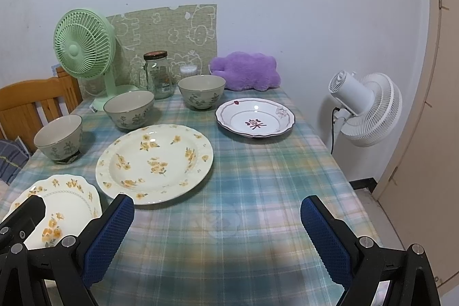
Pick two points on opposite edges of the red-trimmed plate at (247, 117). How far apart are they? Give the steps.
Physical size ≈ 17.4 cm
Opposite edges: (216, 116), (294, 119)
Apparent size = √((294 - 216)² + (119 - 116)²) = 78 px
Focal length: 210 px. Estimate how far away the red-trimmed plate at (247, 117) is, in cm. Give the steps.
Distance from the camera = focal length · physical size / apparent size = 210 · 17.4 / 78 = 46.8 cm
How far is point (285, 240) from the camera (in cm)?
24.4
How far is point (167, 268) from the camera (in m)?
0.215
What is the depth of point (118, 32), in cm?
61.4
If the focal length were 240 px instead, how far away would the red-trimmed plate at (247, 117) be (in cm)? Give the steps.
Distance from the camera = focal length · physical size / apparent size = 240 · 17.4 / 78 = 53.5 cm
